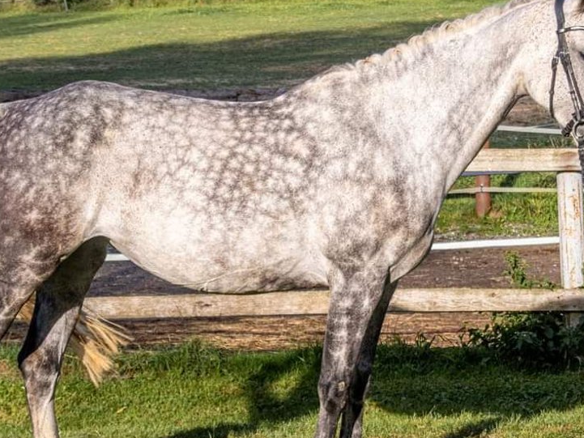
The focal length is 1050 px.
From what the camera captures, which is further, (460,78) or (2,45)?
(2,45)

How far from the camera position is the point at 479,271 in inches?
390

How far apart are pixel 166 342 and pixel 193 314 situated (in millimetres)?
1619

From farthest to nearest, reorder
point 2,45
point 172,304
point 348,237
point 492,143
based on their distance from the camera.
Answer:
1. point 2,45
2. point 492,143
3. point 172,304
4. point 348,237

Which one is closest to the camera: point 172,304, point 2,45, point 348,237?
point 348,237

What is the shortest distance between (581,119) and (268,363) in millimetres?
3428

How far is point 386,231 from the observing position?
446cm

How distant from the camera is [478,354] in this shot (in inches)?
287

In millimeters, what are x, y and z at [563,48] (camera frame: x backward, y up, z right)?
(-4421, 715, 1135)

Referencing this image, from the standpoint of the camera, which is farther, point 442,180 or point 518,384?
point 518,384

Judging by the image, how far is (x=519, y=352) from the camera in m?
7.22

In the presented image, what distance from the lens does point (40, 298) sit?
5.03 meters

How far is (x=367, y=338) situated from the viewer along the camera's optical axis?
4.90 meters

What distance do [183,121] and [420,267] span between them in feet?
18.8

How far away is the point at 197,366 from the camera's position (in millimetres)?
7130

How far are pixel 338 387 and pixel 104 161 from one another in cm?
143

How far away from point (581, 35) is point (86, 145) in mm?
2155

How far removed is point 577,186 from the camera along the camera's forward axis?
23.5 ft

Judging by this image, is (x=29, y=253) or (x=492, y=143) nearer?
(x=29, y=253)

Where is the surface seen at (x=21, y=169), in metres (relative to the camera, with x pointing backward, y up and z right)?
(-4.57, 0.22, -1.19)

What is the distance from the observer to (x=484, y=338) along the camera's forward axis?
7.41 meters

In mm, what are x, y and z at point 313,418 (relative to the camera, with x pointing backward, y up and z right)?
(-6306, -1206, 131)

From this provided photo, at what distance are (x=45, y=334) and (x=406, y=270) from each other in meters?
1.75
